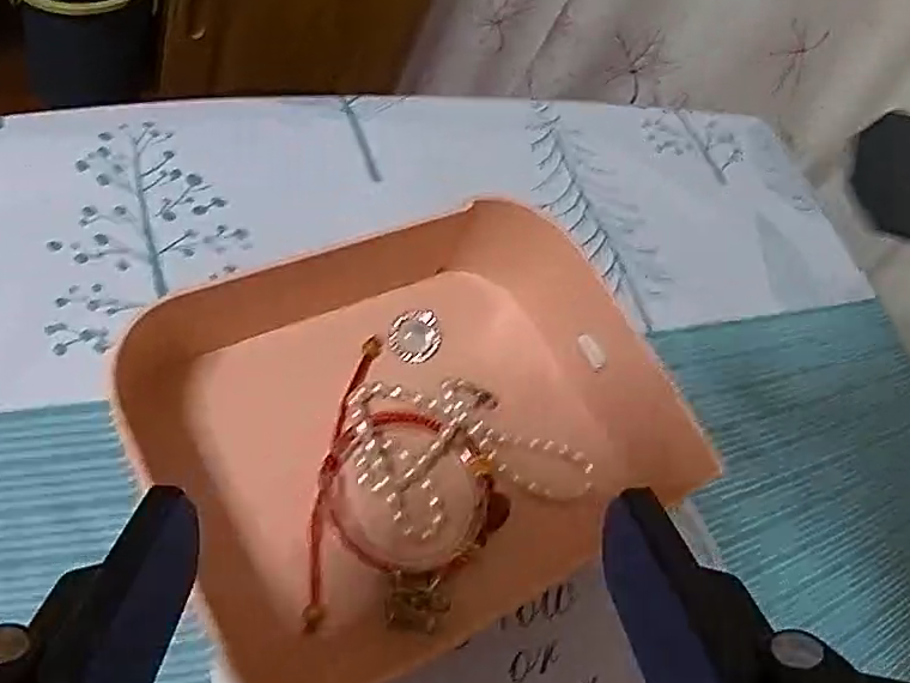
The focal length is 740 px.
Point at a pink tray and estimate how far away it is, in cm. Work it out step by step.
Pixel: (232, 373)
Opposite edges: (311, 255), (502, 615)
Apparent size = √((502 - 311)² + (615 - 255)²) = 408 px
True size ≈ 13.9 cm
Distance = focal length · true size / apparent size = 740 · 13.9 / 408 = 25.2 cm
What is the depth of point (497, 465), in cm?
26.4
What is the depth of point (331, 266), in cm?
24.9
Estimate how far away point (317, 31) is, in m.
0.955
